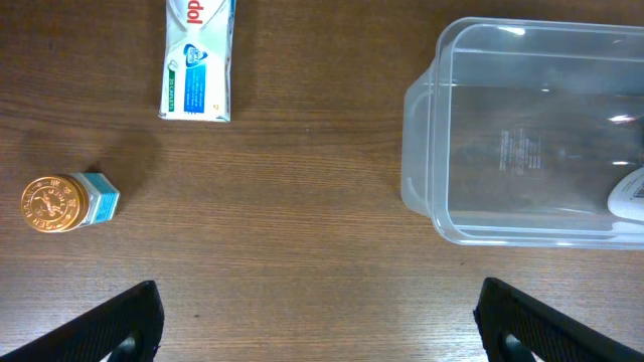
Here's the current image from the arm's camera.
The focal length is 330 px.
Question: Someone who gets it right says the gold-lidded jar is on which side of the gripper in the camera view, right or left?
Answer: left

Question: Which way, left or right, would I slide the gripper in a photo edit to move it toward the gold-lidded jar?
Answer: left

